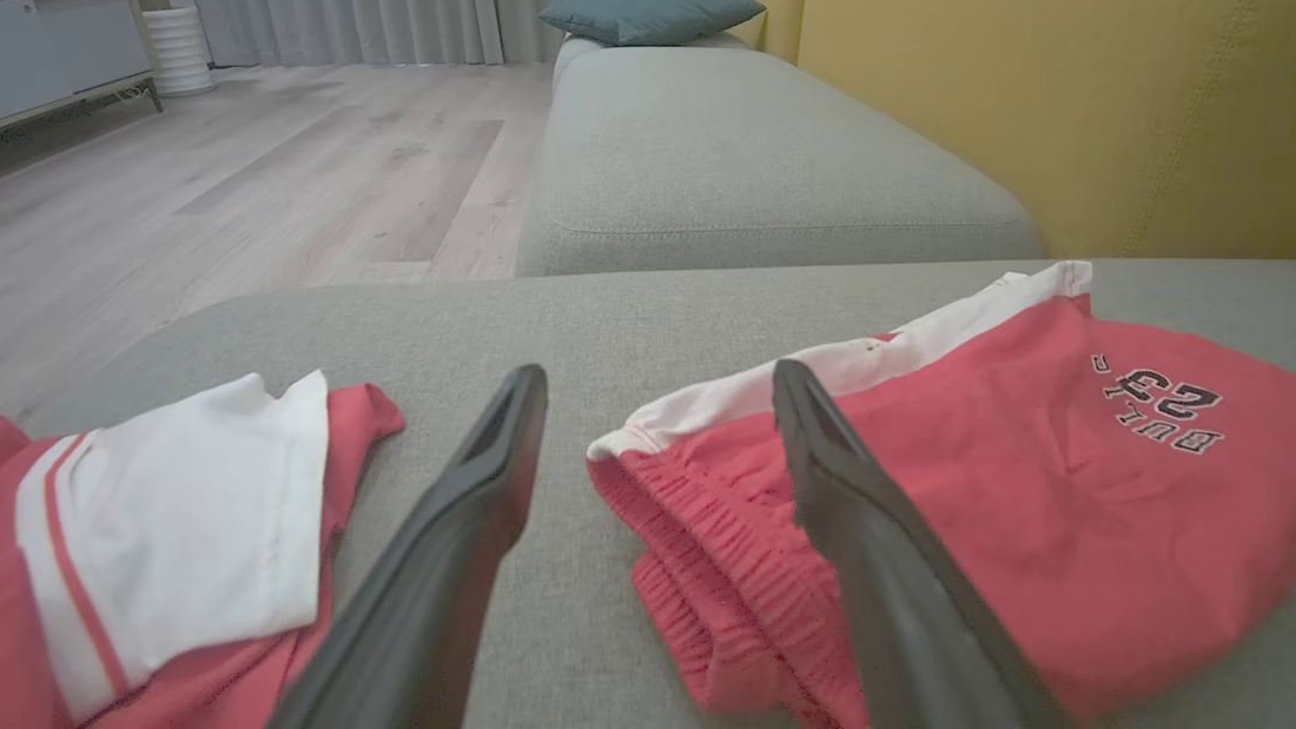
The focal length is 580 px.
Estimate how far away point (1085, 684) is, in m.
0.129
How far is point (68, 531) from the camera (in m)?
0.185
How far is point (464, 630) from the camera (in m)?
0.069
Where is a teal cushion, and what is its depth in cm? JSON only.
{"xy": [650, 8], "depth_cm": 150.3}
